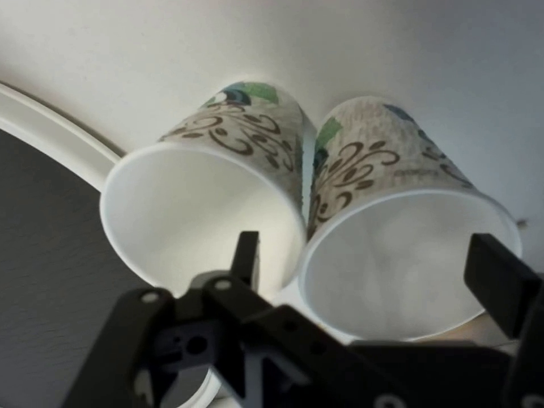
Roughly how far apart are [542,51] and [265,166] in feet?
0.557

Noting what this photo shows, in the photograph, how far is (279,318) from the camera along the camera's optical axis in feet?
0.310

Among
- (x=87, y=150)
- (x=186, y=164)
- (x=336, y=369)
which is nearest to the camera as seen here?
(x=336, y=369)

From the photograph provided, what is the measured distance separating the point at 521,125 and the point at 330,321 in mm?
165

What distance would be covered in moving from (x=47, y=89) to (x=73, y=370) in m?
0.302

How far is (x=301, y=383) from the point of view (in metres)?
0.080

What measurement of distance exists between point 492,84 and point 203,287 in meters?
0.205

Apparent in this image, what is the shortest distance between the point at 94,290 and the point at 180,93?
19.4 cm

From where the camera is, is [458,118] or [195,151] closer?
[195,151]

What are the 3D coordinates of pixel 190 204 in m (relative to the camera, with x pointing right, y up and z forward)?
(-0.044, 0.000, 0.227)

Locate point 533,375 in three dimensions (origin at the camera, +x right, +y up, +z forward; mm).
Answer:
(47, -31, 74)

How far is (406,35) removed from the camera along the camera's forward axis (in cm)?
22.4

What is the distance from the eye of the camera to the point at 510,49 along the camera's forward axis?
0.721ft

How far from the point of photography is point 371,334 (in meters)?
0.192

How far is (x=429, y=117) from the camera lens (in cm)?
24.8

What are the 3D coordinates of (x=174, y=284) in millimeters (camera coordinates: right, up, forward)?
(-46, -38, 199)

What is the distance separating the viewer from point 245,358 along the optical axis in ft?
0.330

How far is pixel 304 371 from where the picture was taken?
0.079m

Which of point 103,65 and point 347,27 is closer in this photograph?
point 347,27

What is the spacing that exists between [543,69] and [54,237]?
34.6 cm

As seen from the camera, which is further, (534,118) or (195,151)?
(534,118)

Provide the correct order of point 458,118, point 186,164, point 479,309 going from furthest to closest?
point 458,118
point 186,164
point 479,309

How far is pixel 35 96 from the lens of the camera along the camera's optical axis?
27.9 centimetres
